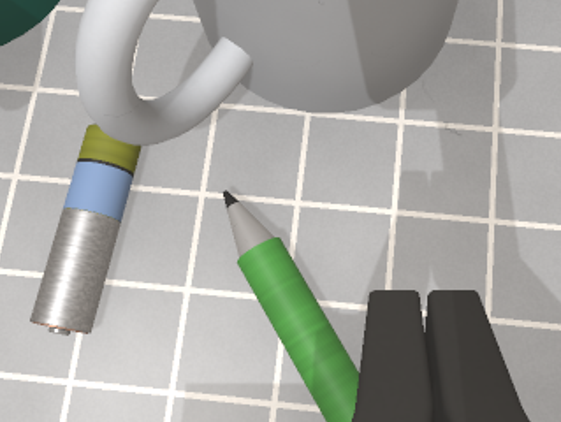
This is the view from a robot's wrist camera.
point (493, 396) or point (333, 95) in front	point (493, 396)
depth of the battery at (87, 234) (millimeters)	181
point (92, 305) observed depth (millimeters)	181
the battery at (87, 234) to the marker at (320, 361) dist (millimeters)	63
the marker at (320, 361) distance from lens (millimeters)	171
